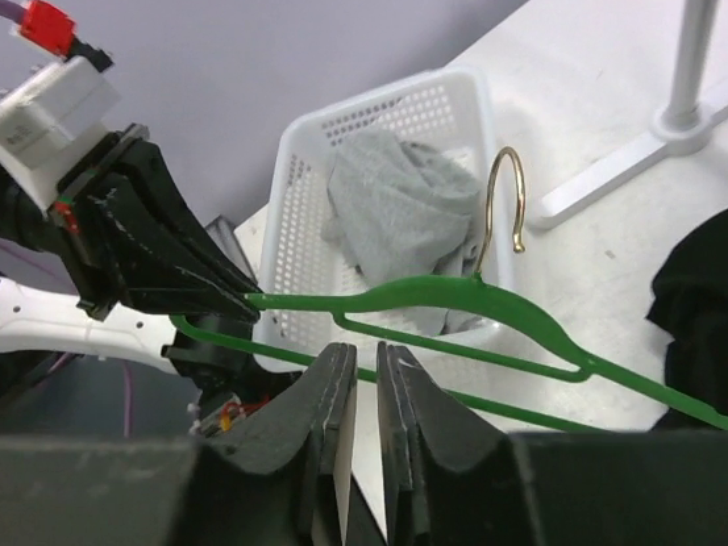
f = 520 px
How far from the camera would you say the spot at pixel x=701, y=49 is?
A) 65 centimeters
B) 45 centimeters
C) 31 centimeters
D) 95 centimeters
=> B
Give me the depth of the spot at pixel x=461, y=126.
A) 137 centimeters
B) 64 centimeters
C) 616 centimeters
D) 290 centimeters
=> B
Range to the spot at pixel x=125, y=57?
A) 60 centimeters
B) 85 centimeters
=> A
